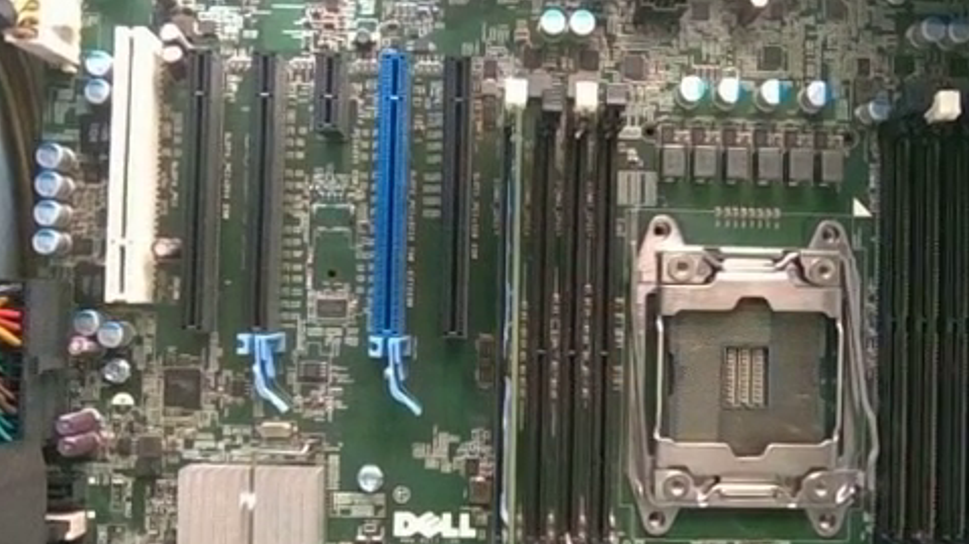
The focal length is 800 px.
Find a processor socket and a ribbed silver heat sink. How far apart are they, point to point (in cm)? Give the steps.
Processor socket: pixel (747, 375), depth ≈ 26.0 cm
Ribbed silver heat sink: pixel (251, 528), depth ≈ 25.1 cm
Difference in the image plane ≈ 16.6 cm
Depth difference = 26.0 - 25.1 = 0.9 cm
Total distance = √(difference in the image plane² + depth difference²) = √(16.6² + 0.9²) = 16.6 cm
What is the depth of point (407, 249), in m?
0.261
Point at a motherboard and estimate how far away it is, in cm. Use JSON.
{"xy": [828, 41], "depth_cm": 26.6}
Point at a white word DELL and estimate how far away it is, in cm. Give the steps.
Pixel: (427, 522)
Edge pixels: (393, 524), (470, 524)
Apparent size = 470 - 393 = 77 px
Physical size ≈ 2.5 cm
Distance = focal length · physical size / apparent size = 800 · 2.5 / 77 = 26.0 cm
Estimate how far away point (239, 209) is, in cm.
26.0
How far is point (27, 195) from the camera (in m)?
0.255
